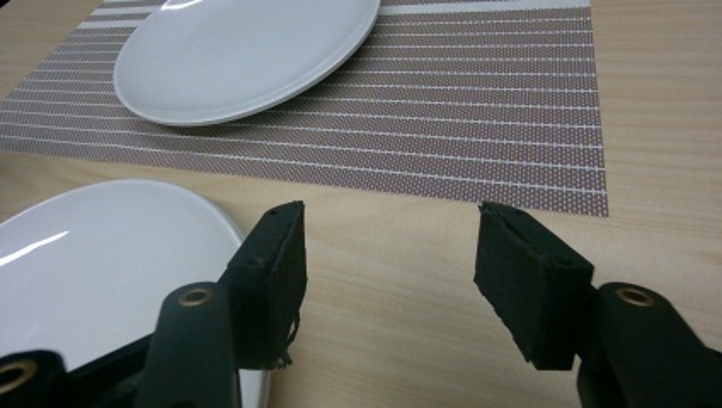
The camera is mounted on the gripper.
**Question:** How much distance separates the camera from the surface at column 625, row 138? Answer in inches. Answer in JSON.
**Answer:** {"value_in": 6.8}

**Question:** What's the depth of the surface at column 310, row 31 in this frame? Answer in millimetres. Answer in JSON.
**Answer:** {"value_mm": 269}

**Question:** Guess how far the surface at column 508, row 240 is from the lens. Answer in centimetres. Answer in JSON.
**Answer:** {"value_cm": 8.0}

